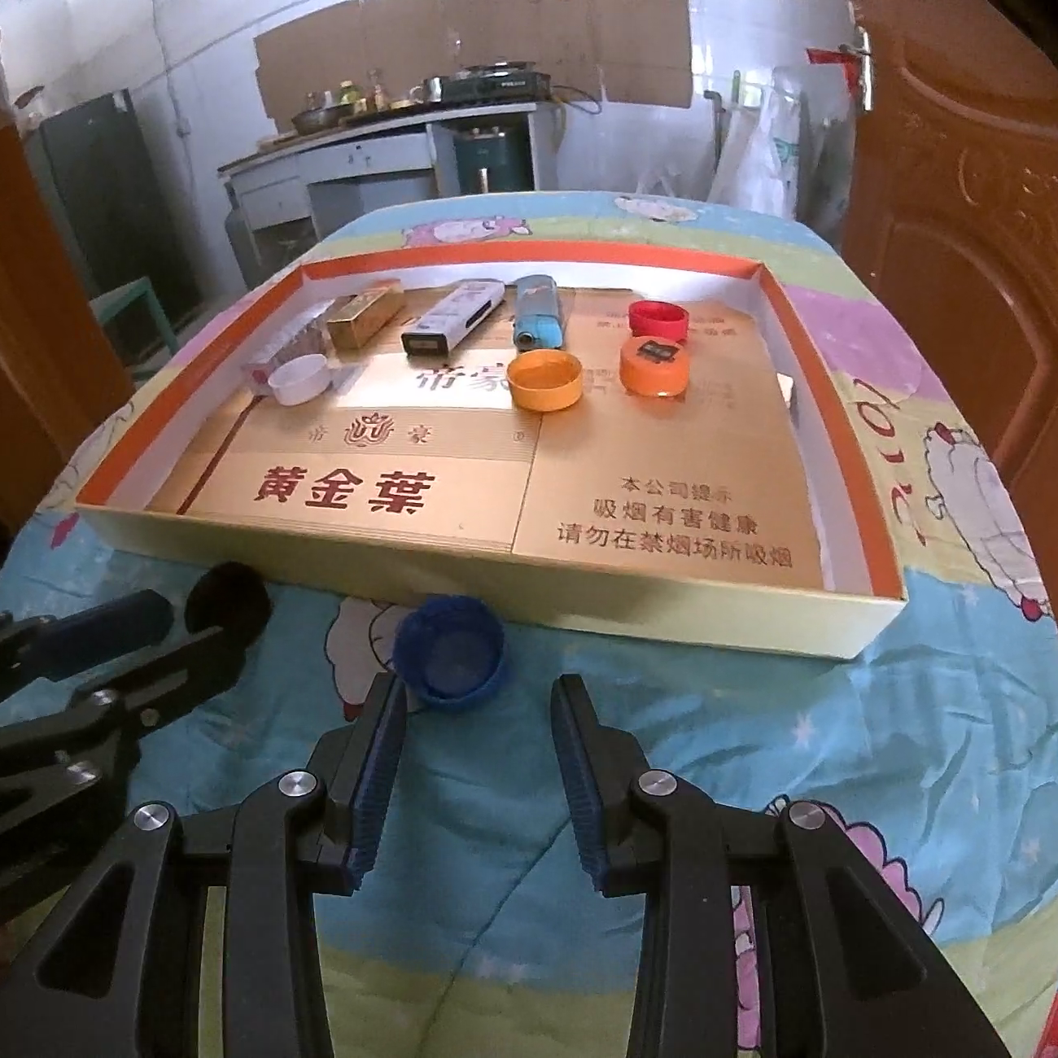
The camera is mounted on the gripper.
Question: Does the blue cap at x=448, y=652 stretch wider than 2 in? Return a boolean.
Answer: false

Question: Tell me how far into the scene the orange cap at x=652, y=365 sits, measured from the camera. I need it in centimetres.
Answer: That's 18.3 cm.

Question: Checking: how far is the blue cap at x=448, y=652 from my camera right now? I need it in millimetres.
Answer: I'd say 138 mm.

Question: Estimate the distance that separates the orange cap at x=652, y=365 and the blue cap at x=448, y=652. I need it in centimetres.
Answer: 13.6 cm

